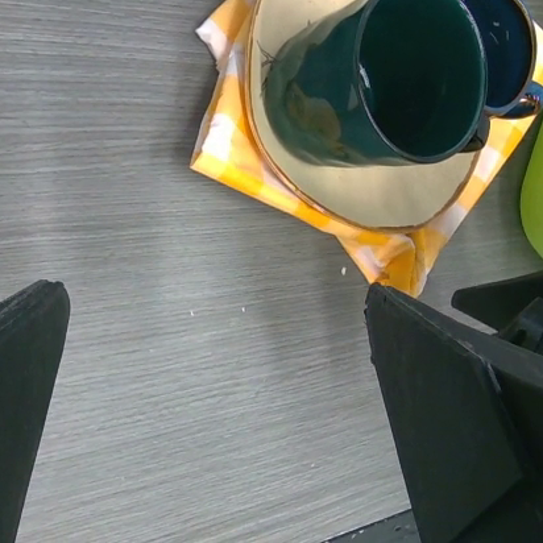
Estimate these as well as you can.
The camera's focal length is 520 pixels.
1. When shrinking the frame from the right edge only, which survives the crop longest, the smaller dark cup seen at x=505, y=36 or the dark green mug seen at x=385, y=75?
The dark green mug.
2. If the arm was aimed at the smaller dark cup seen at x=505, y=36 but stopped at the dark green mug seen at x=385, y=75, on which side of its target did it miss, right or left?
Left.
